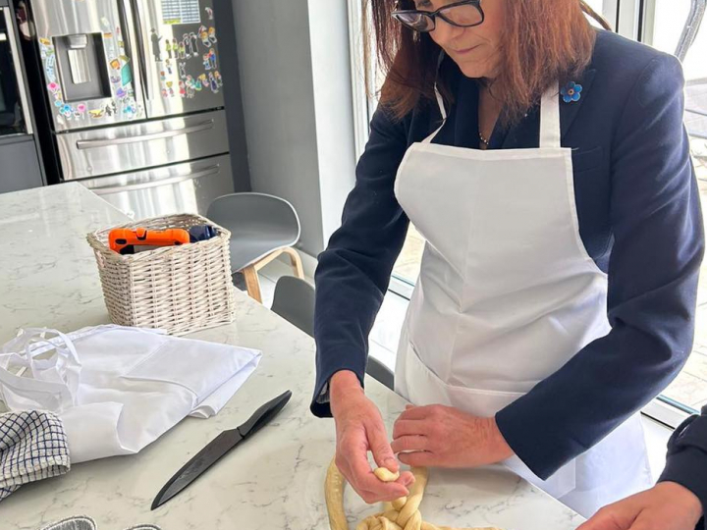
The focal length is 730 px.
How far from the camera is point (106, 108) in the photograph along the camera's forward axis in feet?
10.5

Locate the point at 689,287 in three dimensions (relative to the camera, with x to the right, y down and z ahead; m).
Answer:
(0.37, 0.02, 0.81)

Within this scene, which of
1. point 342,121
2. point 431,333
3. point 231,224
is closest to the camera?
point 431,333

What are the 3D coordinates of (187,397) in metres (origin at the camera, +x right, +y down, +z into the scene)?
(-0.23, 0.18, 1.00)

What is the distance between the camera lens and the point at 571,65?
881 millimetres

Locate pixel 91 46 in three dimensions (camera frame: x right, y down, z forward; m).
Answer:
(-1.14, -0.95, 3.15)

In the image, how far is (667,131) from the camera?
818mm

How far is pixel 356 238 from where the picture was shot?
112 cm

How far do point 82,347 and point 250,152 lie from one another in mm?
2788

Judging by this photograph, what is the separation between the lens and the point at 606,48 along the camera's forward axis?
88cm

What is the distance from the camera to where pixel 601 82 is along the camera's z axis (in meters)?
0.87

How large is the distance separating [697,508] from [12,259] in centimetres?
146

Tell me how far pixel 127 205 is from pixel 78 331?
2380 millimetres

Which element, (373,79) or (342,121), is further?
(342,121)

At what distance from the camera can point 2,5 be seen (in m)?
2.93

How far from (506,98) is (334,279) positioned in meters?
0.36

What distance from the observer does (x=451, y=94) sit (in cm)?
103

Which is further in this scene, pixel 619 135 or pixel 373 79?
pixel 373 79

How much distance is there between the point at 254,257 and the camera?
86.1 inches

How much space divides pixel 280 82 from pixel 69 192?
4.95 feet

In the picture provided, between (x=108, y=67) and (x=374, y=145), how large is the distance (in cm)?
242

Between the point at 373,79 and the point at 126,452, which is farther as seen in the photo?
the point at 373,79

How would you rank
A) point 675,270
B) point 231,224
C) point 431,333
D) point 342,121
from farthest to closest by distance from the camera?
point 342,121 > point 231,224 > point 431,333 > point 675,270
